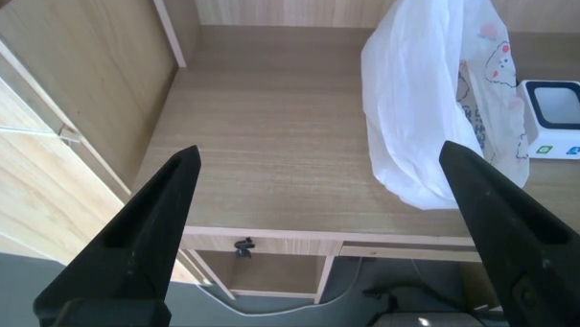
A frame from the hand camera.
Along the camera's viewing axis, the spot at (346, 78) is 57.6 cm out.
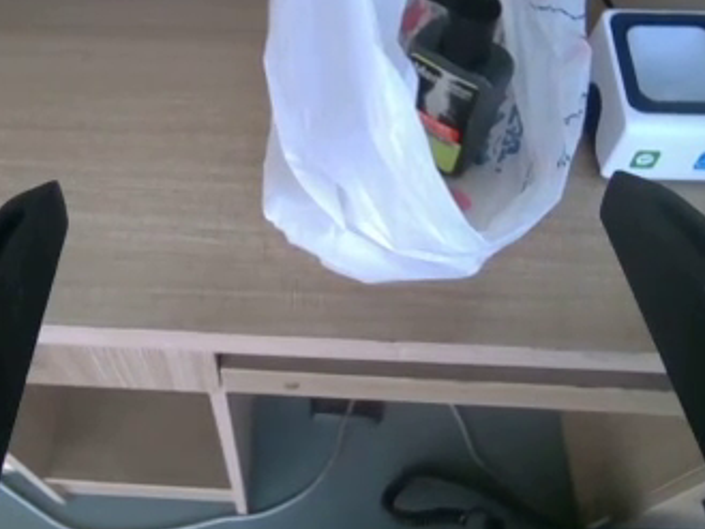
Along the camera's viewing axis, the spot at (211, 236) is 45.2 cm out.
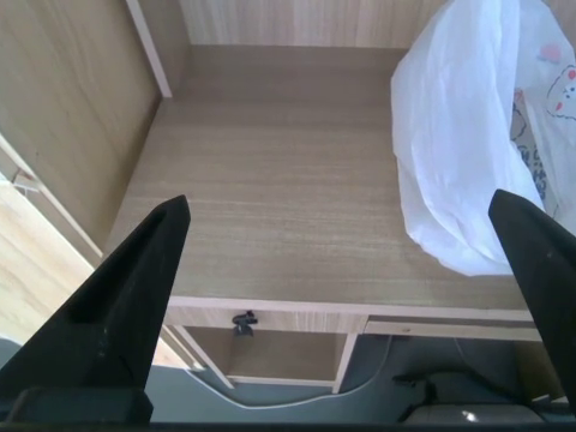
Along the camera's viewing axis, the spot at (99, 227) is 49.1 cm out.
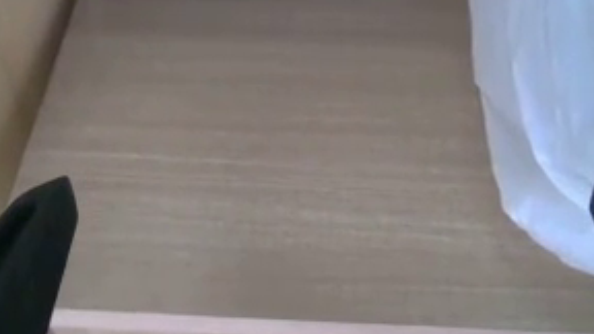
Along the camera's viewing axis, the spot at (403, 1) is 61.4 cm out.
